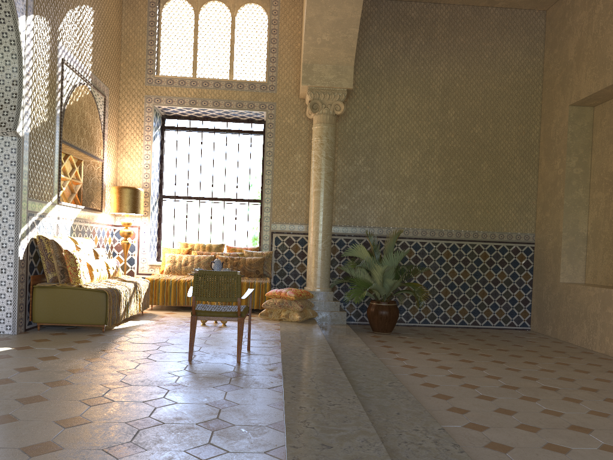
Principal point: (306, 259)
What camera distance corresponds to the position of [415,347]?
35.5ft

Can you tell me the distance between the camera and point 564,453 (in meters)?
5.25

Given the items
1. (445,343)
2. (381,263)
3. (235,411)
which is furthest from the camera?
(381,263)

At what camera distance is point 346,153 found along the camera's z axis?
13589 mm

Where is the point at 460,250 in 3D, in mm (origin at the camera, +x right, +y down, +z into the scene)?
(4018, -234, 13817)

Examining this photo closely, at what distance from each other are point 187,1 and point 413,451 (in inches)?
503

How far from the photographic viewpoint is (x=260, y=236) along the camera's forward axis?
1446cm

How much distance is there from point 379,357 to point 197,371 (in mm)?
4156

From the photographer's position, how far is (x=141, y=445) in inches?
159

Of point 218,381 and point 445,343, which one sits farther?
point 445,343

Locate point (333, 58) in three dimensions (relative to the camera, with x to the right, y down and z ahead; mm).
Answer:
(633, -4658, 12313)

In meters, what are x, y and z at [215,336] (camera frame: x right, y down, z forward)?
(-1.54, 1.30, 8.92)

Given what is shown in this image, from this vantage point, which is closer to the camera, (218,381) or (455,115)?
(218,381)

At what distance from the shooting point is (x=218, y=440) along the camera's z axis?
419 centimetres

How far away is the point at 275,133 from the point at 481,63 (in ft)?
18.5

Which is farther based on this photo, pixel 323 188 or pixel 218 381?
pixel 323 188

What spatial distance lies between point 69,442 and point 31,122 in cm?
644

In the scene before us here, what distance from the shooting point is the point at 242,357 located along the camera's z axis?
24.2ft

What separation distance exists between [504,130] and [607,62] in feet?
9.99

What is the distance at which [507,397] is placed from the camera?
723 cm

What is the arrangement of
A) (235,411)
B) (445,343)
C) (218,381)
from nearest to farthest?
(235,411), (218,381), (445,343)

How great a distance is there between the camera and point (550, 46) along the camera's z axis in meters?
13.5

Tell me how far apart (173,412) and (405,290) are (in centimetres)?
842
